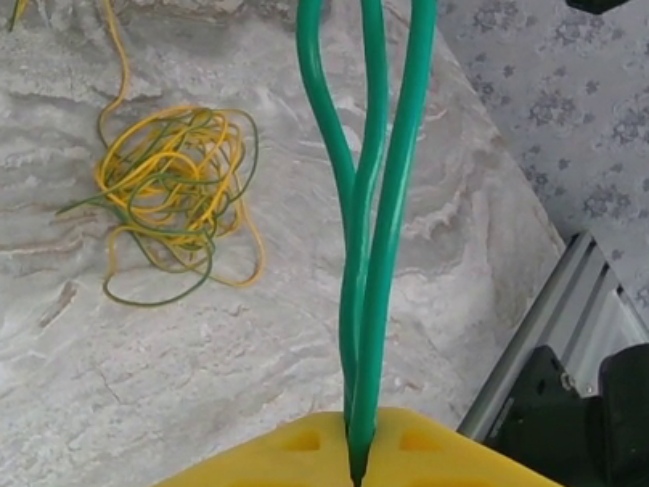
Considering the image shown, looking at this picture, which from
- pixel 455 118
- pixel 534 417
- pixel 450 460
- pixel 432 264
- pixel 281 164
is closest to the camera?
pixel 450 460

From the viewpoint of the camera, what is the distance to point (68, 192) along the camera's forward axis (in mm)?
288

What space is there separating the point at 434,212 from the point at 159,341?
26.0 centimetres

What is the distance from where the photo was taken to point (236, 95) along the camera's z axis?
383 mm

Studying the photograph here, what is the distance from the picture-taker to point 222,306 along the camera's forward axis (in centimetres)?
32.3

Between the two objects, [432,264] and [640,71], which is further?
[640,71]

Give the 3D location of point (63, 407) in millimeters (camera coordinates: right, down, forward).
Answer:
(-103, 65, 255)

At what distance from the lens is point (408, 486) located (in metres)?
0.07

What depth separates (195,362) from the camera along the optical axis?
0.990 ft

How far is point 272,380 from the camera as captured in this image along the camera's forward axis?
328 mm

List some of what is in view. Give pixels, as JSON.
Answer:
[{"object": "doubled green cable", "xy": [379, 148]}]

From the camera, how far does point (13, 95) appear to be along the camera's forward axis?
28.6 centimetres

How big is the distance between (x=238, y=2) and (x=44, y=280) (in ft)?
0.78

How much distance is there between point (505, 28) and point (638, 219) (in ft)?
0.80

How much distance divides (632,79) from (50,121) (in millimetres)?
533

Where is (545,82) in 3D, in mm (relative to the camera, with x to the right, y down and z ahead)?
(231, -168, 641)

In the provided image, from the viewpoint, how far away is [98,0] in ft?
1.11

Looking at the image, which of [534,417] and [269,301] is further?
[534,417]
